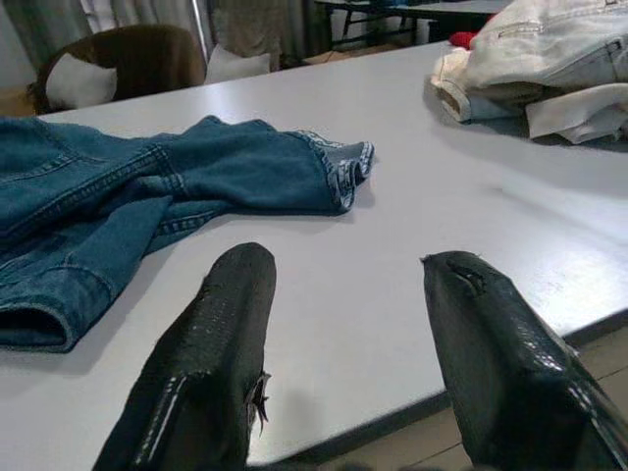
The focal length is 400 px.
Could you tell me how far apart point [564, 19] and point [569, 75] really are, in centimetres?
Around 6.5 cm
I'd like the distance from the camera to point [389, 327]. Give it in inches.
Around 8.0 in
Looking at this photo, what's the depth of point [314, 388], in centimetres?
Around 18.0 cm
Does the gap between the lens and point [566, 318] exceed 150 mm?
Yes
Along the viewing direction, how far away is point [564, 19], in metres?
Around 0.364 m
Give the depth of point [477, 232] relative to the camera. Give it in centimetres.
Around 26.5 cm
